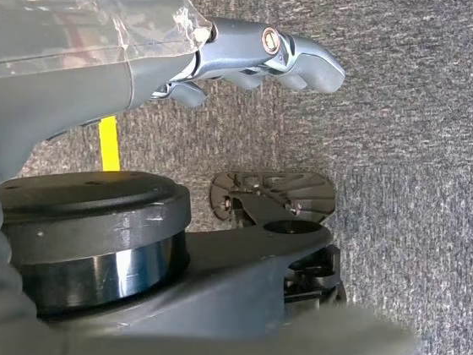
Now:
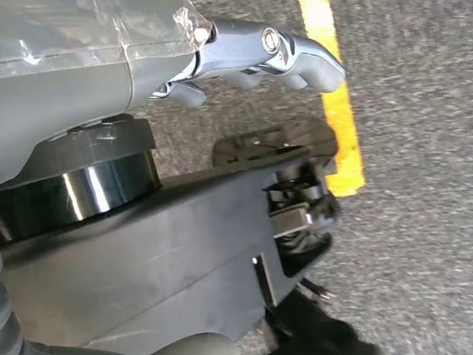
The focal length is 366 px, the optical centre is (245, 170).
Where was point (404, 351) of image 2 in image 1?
out of view
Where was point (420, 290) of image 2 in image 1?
out of view
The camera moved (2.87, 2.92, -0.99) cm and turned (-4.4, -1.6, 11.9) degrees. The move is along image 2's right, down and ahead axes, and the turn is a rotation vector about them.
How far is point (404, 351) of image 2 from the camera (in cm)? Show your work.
Match in image 1: out of view, so can't triangulate
Depth ≈ 57.9 cm
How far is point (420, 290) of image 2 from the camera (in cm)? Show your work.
Match in image 1: out of view, so can't triangulate
Depth ≈ 55.4 cm
